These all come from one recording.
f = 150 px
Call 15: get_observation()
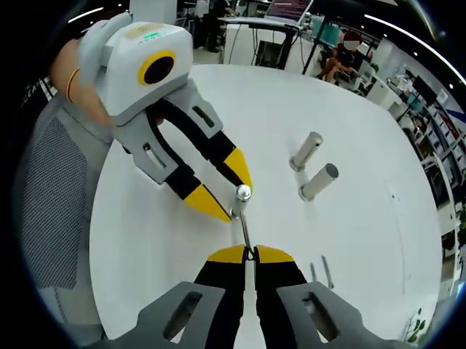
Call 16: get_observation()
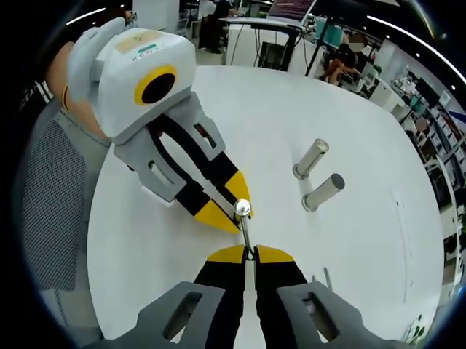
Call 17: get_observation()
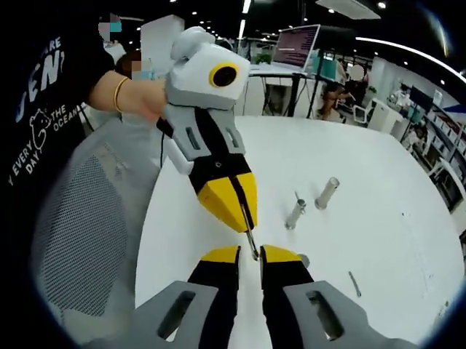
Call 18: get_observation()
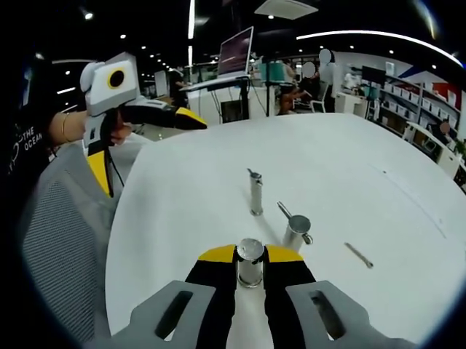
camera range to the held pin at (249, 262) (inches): 4.0
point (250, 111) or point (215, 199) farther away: point (250, 111)
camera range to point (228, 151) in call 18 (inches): 14.5
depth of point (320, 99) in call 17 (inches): 71.4
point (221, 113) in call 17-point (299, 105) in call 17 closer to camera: point (221, 113) in call 17
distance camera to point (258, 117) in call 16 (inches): 10.4
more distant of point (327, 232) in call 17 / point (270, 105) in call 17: point (270, 105) in call 17
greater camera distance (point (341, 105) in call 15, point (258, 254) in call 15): point (341, 105) in call 15
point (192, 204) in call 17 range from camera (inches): 10.2
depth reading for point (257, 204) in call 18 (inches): 7.7
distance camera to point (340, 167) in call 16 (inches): 9.1
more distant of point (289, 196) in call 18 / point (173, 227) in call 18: point (289, 196) in call 18
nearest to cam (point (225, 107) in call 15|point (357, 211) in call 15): point (357, 211) in call 15
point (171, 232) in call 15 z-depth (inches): 6.2
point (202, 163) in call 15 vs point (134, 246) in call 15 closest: point (134, 246) in call 15
